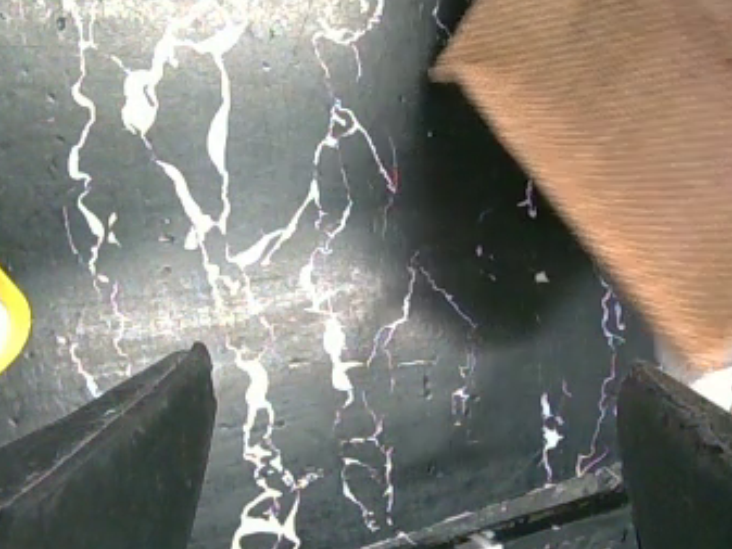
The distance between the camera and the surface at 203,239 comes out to 30.2 cm.
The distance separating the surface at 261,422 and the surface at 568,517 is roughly 16.2 cm.
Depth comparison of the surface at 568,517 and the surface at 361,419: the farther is the surface at 568,517.
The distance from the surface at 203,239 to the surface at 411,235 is 8.2 cm.
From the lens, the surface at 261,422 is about 32.1 cm away.
